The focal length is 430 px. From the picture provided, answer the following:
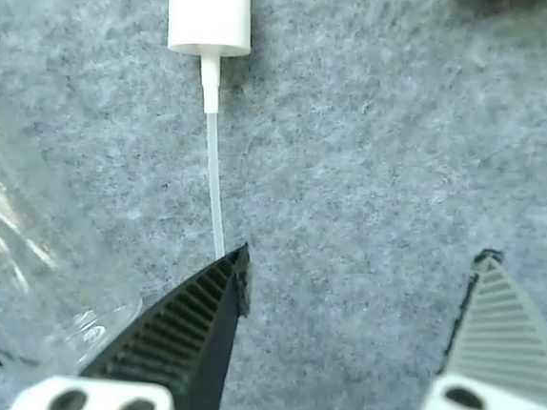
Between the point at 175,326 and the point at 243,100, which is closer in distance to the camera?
the point at 175,326

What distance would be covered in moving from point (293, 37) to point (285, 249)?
67mm

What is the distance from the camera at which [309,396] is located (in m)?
0.16

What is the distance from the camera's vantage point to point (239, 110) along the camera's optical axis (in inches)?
5.28

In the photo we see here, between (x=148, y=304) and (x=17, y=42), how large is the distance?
97 mm

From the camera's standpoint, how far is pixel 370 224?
140mm

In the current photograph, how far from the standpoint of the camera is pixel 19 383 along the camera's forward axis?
0.17 m

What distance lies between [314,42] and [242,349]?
10.7 centimetres

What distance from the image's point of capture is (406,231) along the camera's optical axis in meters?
0.14

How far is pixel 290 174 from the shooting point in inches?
5.44

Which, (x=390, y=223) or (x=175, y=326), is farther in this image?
(x=390, y=223)

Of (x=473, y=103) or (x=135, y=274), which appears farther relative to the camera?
(x=135, y=274)

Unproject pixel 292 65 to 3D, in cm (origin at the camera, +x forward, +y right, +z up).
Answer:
(13.0, 0.6, 4.2)

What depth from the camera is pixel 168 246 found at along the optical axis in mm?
148

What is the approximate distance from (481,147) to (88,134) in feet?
0.41

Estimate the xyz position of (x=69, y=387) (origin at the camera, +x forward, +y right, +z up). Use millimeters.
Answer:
(77, -36, -33)

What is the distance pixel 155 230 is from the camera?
0.481ft
